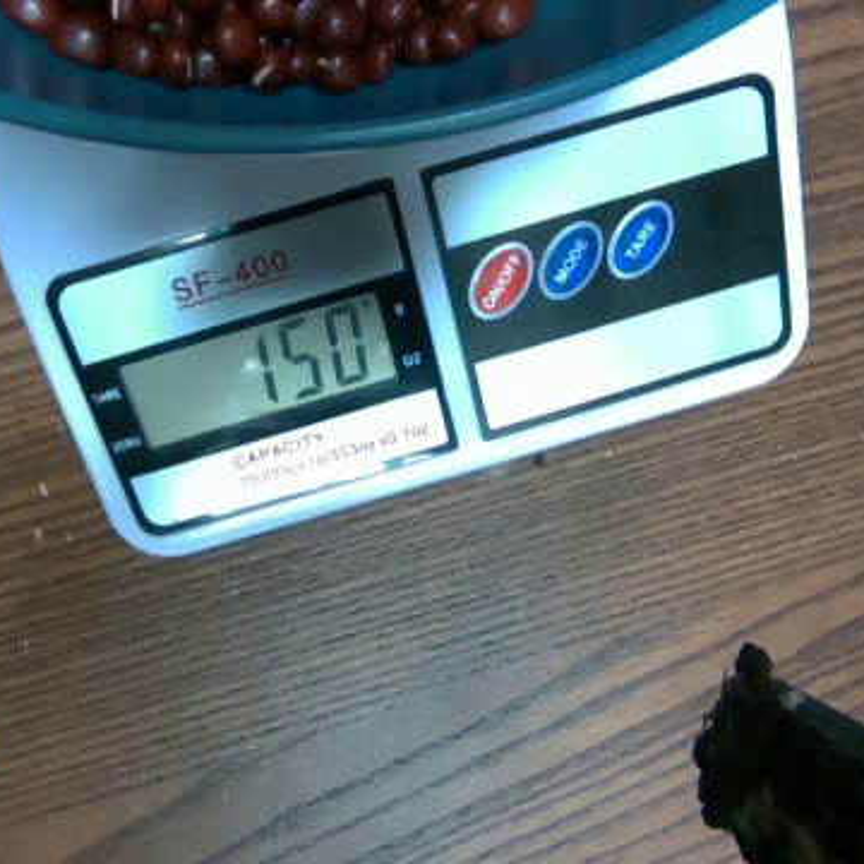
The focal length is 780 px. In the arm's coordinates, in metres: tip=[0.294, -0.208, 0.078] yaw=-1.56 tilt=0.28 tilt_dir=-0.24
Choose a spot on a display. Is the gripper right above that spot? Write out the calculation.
Display: pixel (315, 356)
Spot straight below the gripper: (328, 511)
Offset right in the image ≈ -0.004 m
Offset up in the image ≈ 0.037 m
Image right, in the arm's axes = (cos(yaw), sin(yaw)) = (cos(-1.56), sin(-1.56)) = (0.011, -1.000)
Image up, in the arm's axes = (-sin(yaw), cos(yaw)) = (1.000, 0.011)
Move = offset right * image right + offset up * image up = -0.004 * (0.011, -1.000) + 0.037 * (1.000, 0.011) = (0.037, 0.004) m
Goal = tip + move = (0.294, -0.208) + (0.037, 0.004) = (0.331, -0.204) m
Length of the move = sqrt(0.037^2 + 0.004^2) = 0.037 m
Lined up (within 0.02 m)? 0.037 >= 0.02, so no
